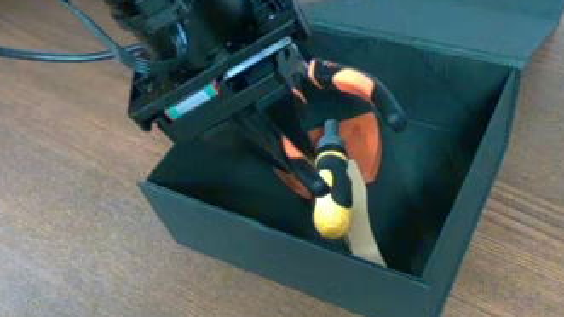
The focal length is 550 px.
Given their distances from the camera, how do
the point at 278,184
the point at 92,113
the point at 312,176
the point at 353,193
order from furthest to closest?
the point at 92,113 > the point at 278,184 > the point at 353,193 > the point at 312,176

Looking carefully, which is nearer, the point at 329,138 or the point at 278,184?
the point at 329,138

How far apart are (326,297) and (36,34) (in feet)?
1.591

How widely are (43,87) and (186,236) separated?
0.286m

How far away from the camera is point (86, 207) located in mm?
479

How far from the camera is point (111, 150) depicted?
518 mm

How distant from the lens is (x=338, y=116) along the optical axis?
1.585 feet

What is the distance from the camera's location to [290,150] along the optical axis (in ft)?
1.117

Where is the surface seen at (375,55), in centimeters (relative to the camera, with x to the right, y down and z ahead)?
(7.3, -7.9, 43.1)

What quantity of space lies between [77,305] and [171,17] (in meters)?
0.250

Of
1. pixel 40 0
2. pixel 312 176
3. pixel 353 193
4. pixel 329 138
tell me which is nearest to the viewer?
pixel 312 176

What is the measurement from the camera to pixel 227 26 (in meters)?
0.284

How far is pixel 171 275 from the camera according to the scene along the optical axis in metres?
0.418

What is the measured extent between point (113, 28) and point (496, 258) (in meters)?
0.460

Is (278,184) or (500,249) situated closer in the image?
(500,249)

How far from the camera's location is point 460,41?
1.350ft

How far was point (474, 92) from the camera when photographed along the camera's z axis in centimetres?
40.5

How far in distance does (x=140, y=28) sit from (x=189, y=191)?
166 millimetres

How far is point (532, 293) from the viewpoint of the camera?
0.348m

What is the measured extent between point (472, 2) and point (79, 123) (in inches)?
15.92

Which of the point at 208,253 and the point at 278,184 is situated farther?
the point at 278,184

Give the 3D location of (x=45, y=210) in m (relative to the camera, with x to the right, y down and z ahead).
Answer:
(-0.199, 0.045, 0.486)

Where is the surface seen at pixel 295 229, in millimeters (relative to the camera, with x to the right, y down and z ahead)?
(11, 54, 419)
